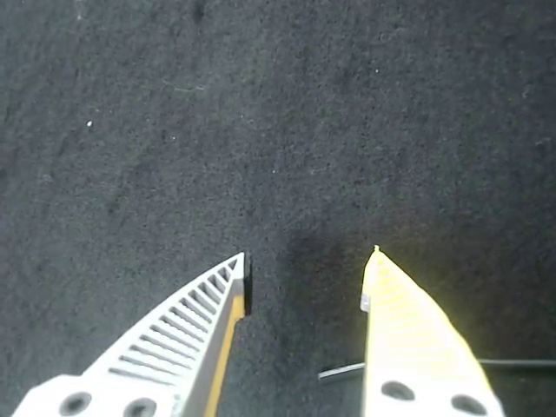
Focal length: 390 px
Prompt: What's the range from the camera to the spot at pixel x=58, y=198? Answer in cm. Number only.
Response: 16.4

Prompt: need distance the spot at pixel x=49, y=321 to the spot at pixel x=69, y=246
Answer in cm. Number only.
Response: 3.2

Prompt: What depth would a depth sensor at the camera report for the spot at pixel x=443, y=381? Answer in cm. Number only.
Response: 7.4

